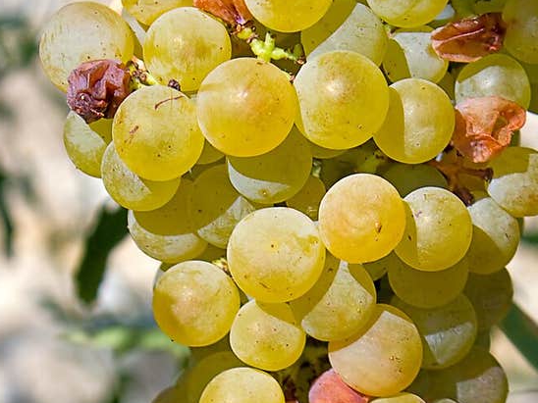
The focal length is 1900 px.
What is the distance between the yellow-green grape @ (341,100) and the bunch of white grapes @ (328,279), measured point to point?
A: 0.9 inches
B: 0.6 inches
C: 1.5 inches

C

What's the range from the camera to the bunch of white grapes?
A: 25.2 inches
B: 13.8 inches
C: 7.6 inches

B

The yellow-green grape @ (341,100) closer than 8.4 inches to the lens?
A: Yes
B: No

B

Could you work out the distance between the spot at pixel (435,325) and the spot at pixel (389,317)?
A: 0.6 inches
B: 1.2 inches
C: 2.3 inches

A

Looking at this photo, what's the depth of the spot at pixel (236,388)?
A: 7.5 inches
B: 14.0 inches
C: 4.0 inches
D: 26.3 inches

B

how far between the spot at pixel (236,388) and the spot at pixel (187,47)
A: 5.0 inches
B: 9.7 inches
C: 18.9 inches
D: 2.5 inches

D

Tell me the distance between the camera and the spot at pixel (389,317).
A: 14.0 inches
B: 7.4 inches

A

Distance of the spot at pixel (187,47) from the lens?
A: 13.4 inches
B: 26.4 inches
C: 18.8 inches
D: 37.0 inches

A

